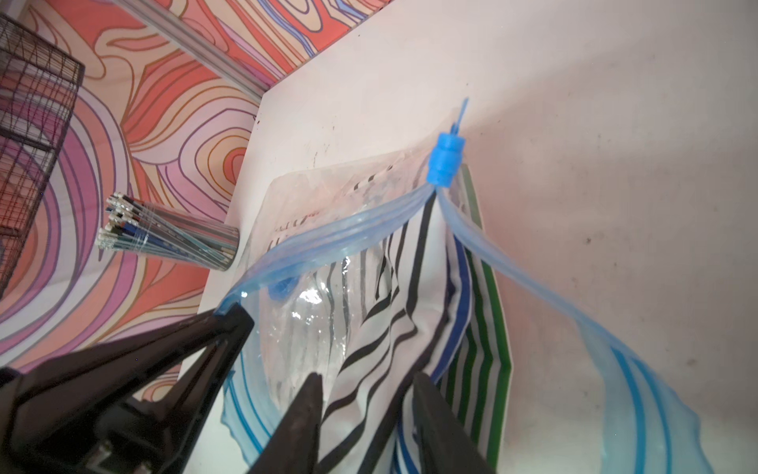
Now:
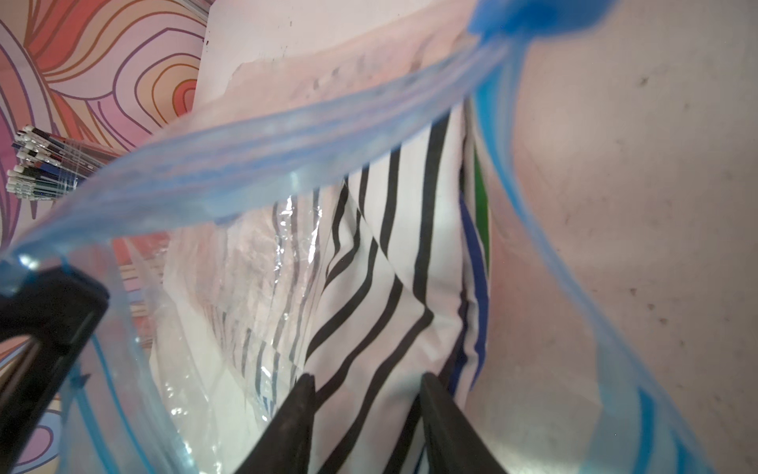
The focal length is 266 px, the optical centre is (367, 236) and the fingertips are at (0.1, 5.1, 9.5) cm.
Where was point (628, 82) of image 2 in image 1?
[578, 239]
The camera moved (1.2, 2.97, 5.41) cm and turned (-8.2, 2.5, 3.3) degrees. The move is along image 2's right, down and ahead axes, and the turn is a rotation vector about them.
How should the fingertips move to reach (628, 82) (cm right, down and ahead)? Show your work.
Same point in image 1: (578, 239)
Lens distortion: small, but non-square pixels can throw off triangulation
Depth: about 10.8 cm
Right of the camera: about 10.6 cm
Down from the camera: about -5.9 cm
From the fingertips = (right, down, depth) - fingertips = (10.6, -5.9, 10.8) - (0.1, 5.1, 9.5) = (10.5, -11.0, 1.3) cm
If I closed now, would that point be between the fingertips? no
